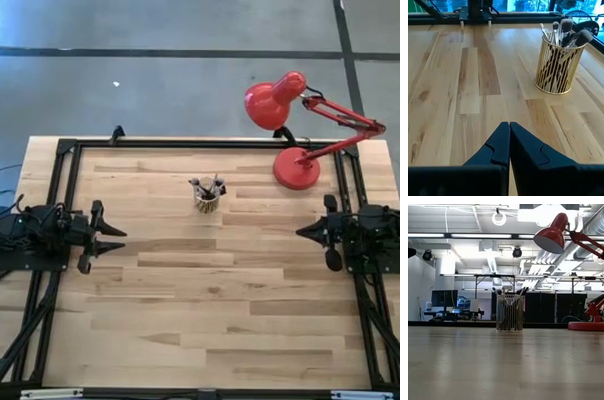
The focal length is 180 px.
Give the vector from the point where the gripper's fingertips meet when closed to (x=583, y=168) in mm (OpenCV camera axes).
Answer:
(12, -4, -73)

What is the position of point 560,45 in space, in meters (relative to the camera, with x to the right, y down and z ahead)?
(0.101, -0.099, 0.336)

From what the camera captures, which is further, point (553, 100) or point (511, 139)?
point (553, 100)

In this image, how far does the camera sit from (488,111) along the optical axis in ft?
1.040

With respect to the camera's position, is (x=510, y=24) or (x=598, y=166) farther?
(x=510, y=24)

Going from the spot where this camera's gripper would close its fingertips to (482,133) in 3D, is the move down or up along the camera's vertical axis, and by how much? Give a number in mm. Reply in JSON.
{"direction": "down", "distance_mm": 38}

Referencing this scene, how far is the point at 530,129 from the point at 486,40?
377 mm

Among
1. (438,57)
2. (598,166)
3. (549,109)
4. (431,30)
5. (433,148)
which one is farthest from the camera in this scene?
(431,30)

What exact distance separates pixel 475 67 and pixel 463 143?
0.732 ft

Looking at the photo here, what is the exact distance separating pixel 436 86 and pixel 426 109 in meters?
0.069

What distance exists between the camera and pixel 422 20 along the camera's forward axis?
65.4 centimetres

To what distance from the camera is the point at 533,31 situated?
64.8 cm

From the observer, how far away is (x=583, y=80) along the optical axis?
1.355 ft

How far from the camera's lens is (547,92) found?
1.209 feet

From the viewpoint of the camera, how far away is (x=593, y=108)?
0.340 meters

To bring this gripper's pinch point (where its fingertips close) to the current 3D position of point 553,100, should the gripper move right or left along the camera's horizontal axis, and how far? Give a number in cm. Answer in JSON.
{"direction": "right", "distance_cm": 8.8}

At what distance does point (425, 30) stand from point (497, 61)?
13.40 inches

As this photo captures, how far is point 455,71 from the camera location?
415mm

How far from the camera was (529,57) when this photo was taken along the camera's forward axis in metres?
0.486

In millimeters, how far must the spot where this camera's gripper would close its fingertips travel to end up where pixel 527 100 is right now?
239

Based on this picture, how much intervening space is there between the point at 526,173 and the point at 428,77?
0.378 meters

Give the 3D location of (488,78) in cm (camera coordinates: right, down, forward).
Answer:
(-3.9, -4.4, 39.8)

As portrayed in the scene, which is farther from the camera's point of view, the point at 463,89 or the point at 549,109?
the point at 463,89

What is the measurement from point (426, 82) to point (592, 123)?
334 millimetres

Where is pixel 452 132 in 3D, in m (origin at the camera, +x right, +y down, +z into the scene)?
(-0.085, 0.054, 0.276)

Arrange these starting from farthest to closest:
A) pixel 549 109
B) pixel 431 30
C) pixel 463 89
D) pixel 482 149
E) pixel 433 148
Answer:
pixel 431 30
pixel 463 89
pixel 549 109
pixel 433 148
pixel 482 149

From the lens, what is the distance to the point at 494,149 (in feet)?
0.227
